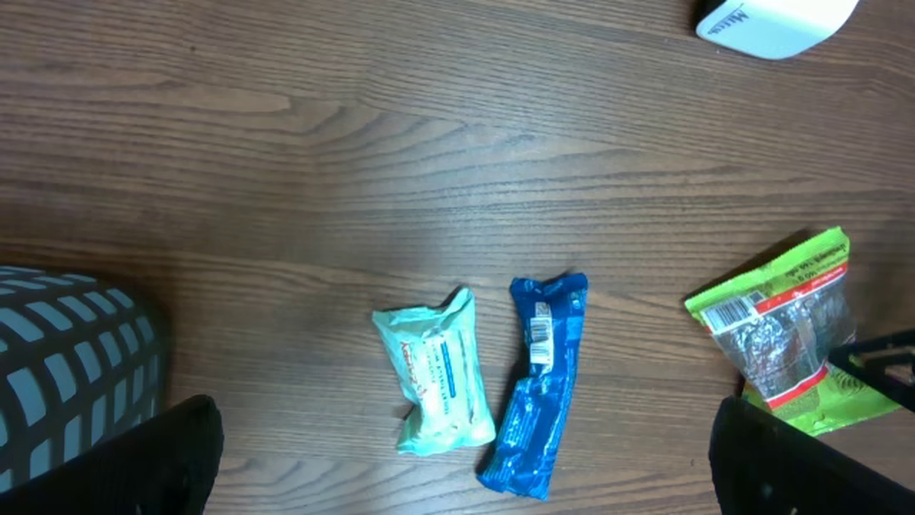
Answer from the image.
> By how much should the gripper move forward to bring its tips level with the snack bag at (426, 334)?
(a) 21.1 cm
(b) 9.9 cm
a
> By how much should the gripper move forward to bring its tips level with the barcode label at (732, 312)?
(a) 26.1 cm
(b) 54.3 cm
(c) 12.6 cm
a
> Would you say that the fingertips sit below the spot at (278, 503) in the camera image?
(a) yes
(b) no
b
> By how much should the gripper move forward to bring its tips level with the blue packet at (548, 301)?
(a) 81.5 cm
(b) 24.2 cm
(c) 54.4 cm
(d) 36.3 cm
b
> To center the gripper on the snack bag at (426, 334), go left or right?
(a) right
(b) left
b
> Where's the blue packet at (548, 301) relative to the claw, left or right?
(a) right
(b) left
a
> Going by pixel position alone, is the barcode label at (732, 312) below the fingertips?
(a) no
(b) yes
a
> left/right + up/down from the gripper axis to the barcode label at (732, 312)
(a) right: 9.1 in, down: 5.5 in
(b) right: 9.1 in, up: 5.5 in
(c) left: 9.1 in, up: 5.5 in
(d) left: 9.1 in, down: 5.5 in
a
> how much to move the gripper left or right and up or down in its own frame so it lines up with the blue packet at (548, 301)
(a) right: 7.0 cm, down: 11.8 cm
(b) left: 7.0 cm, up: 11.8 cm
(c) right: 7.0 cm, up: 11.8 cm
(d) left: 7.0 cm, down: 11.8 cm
a
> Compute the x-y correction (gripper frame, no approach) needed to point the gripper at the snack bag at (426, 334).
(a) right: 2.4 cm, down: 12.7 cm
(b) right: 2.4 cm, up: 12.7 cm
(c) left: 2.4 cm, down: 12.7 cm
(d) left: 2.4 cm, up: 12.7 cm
c
